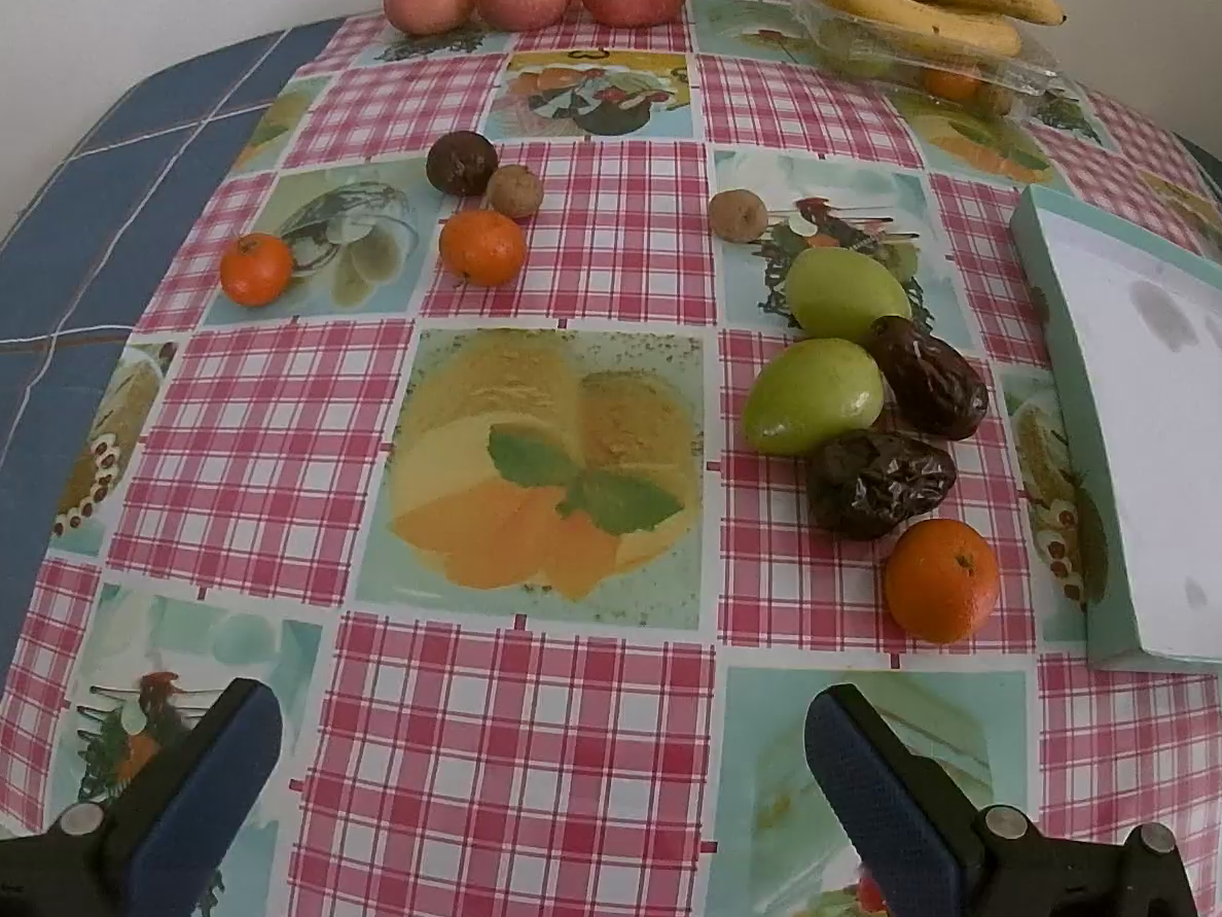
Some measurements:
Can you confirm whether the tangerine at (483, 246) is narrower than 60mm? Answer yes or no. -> Yes.
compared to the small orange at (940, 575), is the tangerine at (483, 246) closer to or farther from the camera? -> farther
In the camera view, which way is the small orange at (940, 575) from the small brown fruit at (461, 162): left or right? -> right
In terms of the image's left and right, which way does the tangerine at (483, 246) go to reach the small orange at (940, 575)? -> right
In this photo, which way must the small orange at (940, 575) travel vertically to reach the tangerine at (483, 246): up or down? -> up
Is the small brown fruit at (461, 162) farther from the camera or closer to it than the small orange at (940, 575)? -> farther
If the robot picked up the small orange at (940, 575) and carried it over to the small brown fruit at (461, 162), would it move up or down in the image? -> up
